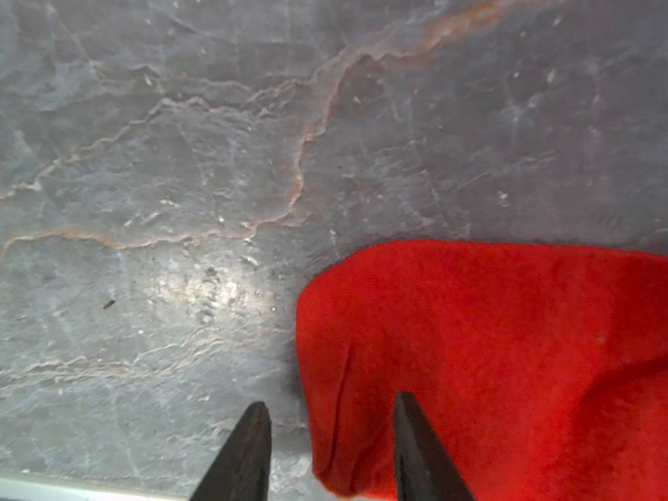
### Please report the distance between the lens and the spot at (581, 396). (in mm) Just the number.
104

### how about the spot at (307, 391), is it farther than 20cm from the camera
no

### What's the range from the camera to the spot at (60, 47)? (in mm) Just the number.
94

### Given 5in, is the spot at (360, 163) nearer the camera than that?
yes

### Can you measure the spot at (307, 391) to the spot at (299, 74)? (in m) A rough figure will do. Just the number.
0.09

